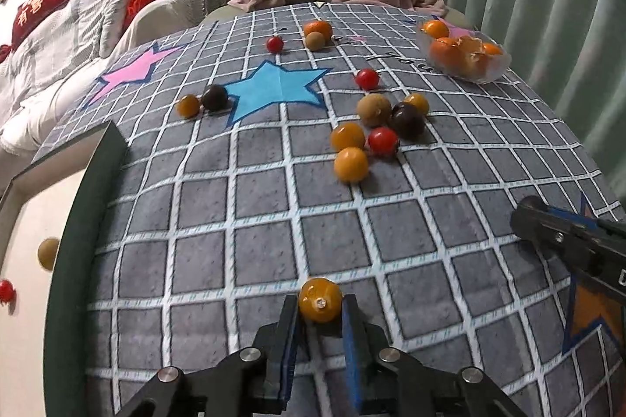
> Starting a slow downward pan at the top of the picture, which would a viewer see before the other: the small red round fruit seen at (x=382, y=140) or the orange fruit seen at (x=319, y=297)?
the small red round fruit
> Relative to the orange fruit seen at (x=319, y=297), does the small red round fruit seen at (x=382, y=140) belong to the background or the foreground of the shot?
the background
